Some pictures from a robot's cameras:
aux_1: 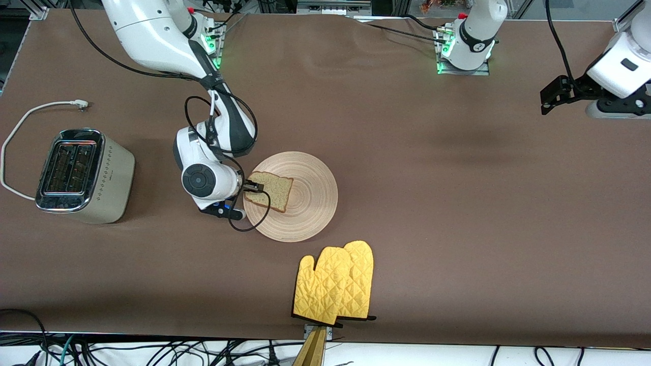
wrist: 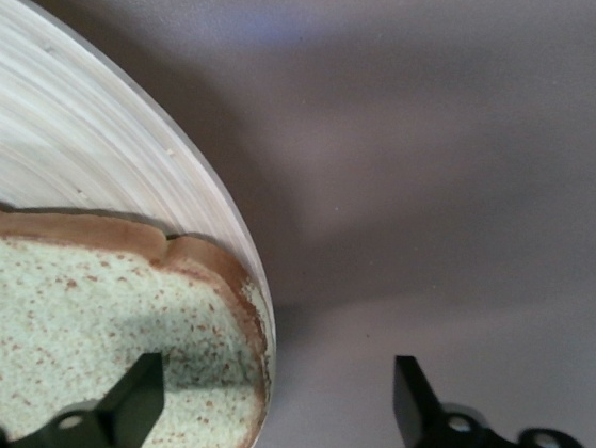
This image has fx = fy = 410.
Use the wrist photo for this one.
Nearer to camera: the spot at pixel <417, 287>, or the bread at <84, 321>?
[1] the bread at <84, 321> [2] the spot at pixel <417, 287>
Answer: [1] the bread at <84, 321>
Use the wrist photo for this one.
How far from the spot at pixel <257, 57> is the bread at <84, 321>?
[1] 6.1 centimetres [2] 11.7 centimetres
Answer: [2] 11.7 centimetres
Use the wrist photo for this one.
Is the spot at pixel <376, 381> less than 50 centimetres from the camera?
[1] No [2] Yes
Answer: [2] Yes
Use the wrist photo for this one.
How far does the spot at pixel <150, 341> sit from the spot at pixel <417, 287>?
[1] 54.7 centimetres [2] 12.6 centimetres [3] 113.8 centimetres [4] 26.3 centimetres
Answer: [2] 12.6 centimetres
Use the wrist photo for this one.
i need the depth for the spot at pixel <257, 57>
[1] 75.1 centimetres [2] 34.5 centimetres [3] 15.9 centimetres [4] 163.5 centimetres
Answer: [3] 15.9 centimetres
